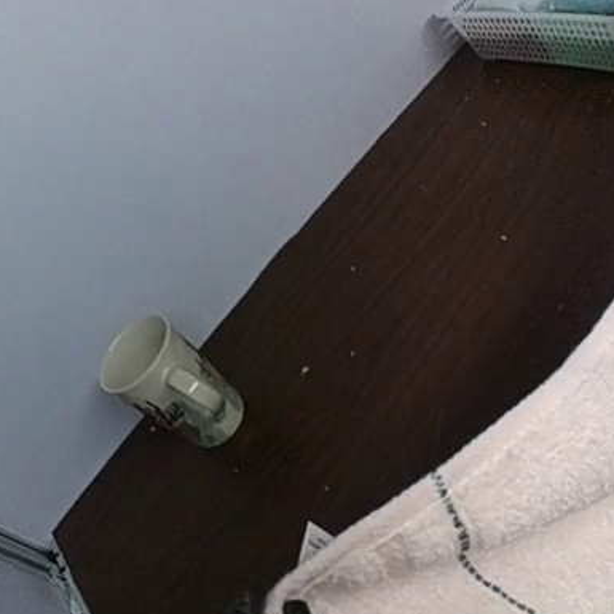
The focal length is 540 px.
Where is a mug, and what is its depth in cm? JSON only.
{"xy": [182, 407], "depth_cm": 51.1}
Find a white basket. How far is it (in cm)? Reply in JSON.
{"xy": [608, 43], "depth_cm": 49.2}
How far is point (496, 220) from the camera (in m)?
0.527
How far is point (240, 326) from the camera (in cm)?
66.8
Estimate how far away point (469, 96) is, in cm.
68.3
